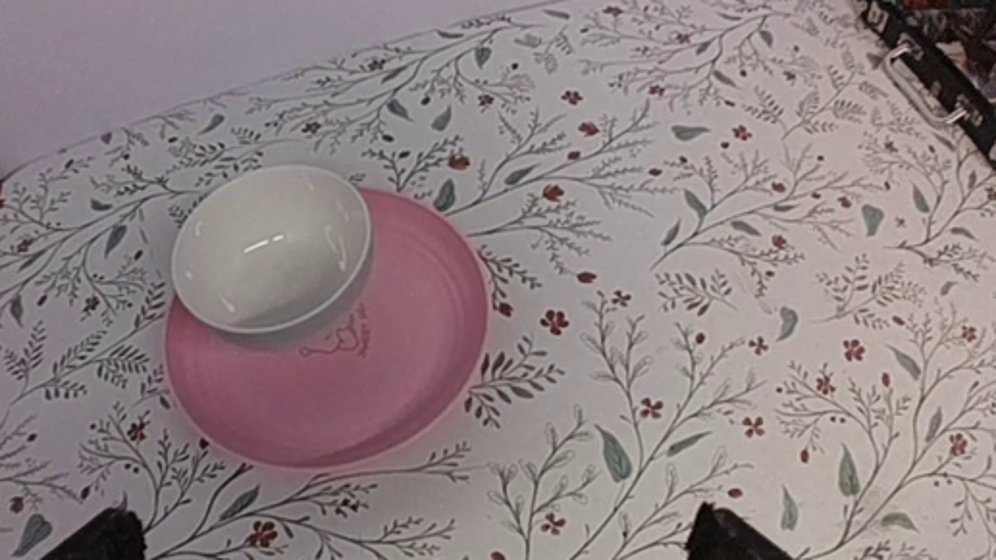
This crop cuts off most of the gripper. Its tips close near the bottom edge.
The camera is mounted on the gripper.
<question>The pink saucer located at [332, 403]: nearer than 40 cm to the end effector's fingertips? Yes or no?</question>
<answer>Yes</answer>
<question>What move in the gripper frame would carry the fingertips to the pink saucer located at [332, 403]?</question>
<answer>4.7 cm to the left, 16.2 cm down, 22.1 cm forward</answer>
